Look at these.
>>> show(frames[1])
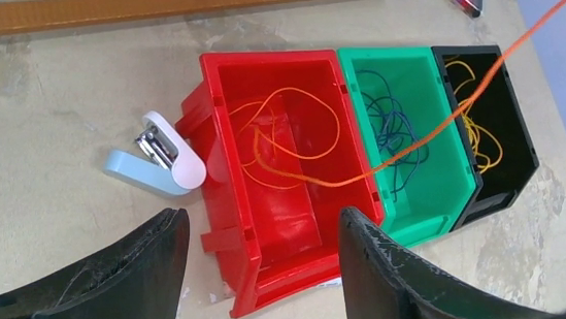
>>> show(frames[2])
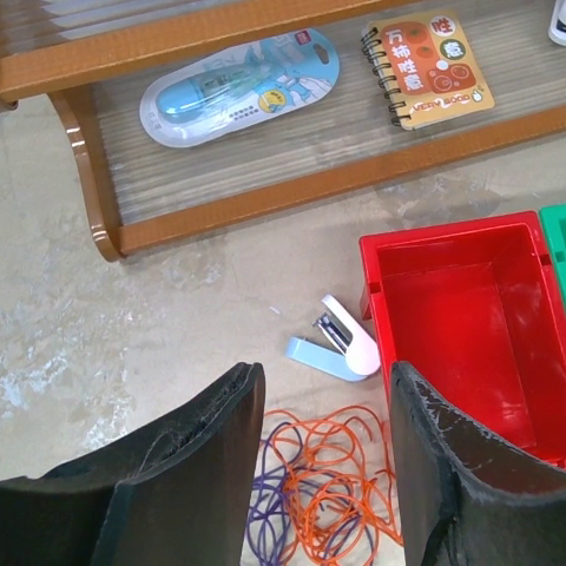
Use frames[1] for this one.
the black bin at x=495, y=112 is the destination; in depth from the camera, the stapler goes farther
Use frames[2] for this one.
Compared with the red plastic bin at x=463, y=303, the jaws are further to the left in the image.
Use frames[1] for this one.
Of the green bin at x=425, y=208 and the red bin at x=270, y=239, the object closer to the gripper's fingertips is the red bin.
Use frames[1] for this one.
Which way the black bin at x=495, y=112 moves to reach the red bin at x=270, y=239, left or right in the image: left.
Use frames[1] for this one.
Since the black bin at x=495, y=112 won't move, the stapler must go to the right in the image to meet it.
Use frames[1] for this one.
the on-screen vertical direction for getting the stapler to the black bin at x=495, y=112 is up
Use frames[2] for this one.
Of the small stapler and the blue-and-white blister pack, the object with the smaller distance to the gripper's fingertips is the small stapler.
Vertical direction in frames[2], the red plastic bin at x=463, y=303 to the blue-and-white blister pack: up.
